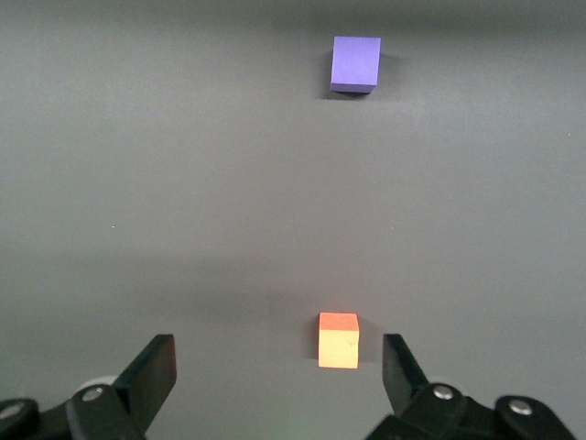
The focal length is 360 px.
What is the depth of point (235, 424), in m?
0.643
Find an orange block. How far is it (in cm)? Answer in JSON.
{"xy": [338, 340], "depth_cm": 54.2}
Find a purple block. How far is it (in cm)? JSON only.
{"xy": [355, 63], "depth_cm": 47.2}
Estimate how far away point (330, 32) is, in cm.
52.2
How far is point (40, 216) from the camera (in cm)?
60.6
